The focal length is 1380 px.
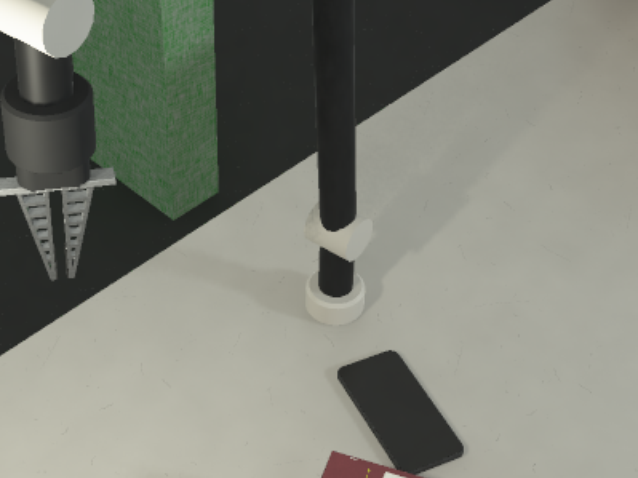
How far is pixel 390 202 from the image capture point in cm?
175.6

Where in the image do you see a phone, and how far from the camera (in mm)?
(400, 413), 1499 mm

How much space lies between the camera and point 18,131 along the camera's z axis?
0.990 meters

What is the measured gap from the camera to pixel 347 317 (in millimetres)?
1590

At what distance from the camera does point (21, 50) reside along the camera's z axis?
96.0 cm

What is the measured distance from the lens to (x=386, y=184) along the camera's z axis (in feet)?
5.839

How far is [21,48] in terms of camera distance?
95.9 cm

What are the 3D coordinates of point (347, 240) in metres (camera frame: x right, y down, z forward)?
(0.031, 0.002, 1.504)

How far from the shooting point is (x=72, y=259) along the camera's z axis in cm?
111.7

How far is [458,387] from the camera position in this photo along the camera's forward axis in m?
1.539
